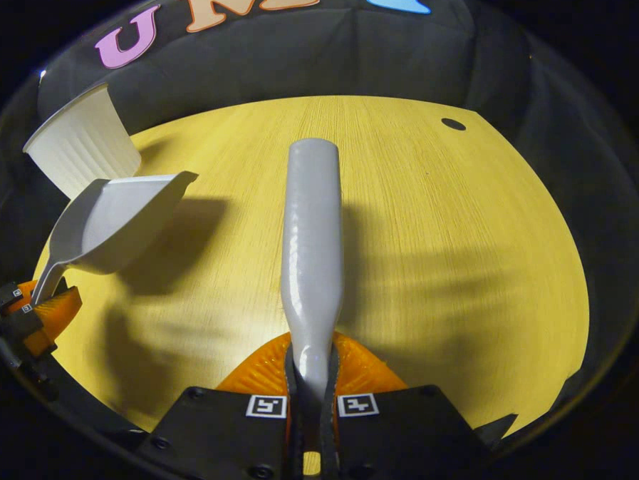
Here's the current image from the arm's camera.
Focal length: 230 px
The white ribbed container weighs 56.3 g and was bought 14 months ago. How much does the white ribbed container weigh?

The white ribbed container weighs 56.3 g.

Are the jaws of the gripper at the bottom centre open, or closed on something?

They are closed around a smooth grey object.

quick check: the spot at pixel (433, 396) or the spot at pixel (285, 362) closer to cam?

the spot at pixel (433, 396)

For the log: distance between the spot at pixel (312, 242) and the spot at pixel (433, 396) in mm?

approximately 94 mm

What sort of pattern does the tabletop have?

The tabletop has a fine wood-grain pattern.

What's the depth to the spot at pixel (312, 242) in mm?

approximately 112 mm

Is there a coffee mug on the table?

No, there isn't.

